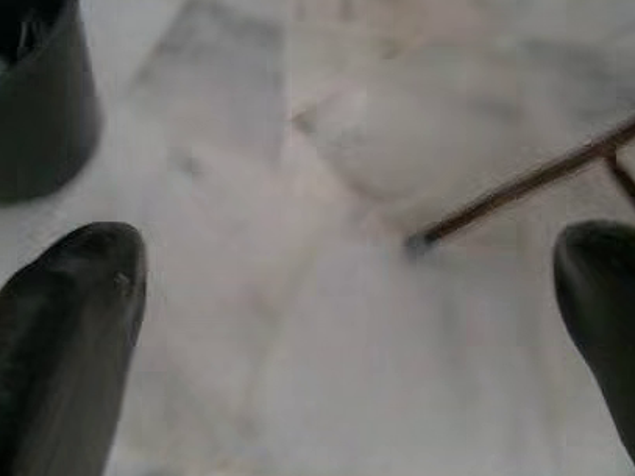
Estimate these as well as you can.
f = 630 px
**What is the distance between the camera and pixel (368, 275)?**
The camera is 825 millimeters from pixel (368, 275).

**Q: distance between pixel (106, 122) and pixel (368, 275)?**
Approximately 412 millimeters.

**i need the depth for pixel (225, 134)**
Depth: 857 millimeters.

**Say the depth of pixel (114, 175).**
The camera is 824 millimeters from pixel (114, 175).

